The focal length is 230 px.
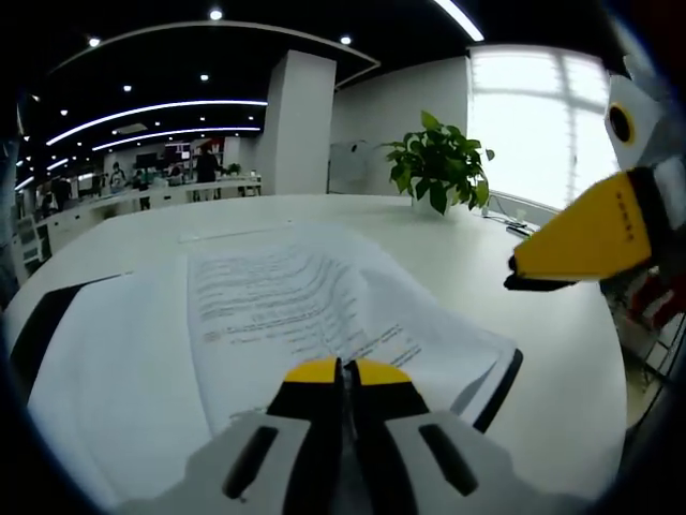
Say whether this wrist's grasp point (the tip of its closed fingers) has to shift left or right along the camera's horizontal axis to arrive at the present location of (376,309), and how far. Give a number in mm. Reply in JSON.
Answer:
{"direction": "right", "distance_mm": 20}

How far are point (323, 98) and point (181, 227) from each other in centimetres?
284.4

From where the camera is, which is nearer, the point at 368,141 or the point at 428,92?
the point at 428,92

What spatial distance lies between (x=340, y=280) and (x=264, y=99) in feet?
17.969

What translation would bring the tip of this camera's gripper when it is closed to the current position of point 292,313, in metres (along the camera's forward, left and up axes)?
(0.042, 0.042, 0.017)

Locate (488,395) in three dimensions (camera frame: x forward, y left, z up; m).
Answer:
(0.092, -0.082, -0.080)

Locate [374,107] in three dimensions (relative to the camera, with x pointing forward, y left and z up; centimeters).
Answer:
(283.5, -43.6, 223.9)

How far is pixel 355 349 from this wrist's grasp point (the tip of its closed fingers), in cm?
1.3

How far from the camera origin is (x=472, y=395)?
90 mm

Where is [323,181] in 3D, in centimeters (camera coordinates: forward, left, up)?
(292.0, 30.1, 101.5)

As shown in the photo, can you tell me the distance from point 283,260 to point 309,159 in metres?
2.750

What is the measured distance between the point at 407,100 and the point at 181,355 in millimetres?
3256

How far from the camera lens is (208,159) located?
11.174 feet

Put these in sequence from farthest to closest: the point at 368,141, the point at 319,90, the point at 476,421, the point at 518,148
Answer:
1. the point at 368,141
2. the point at 319,90
3. the point at 518,148
4. the point at 476,421

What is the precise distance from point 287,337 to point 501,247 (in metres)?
0.513

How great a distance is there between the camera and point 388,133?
8.947ft

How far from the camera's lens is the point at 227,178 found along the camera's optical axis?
13.106 feet

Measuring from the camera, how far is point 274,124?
2355mm

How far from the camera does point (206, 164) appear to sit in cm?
340.7

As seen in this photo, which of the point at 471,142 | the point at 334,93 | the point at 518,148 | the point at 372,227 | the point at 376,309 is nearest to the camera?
the point at 376,309

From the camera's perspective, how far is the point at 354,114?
3180 millimetres

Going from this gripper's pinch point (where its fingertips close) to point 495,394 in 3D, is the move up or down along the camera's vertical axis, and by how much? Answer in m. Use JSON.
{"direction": "down", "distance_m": 0.028}

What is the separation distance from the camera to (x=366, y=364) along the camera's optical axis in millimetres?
99

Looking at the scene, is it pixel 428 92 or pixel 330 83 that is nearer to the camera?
pixel 428 92

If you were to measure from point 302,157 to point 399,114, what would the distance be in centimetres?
142.3

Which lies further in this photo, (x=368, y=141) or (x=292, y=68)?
(x=368, y=141)

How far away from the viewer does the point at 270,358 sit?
0.115m
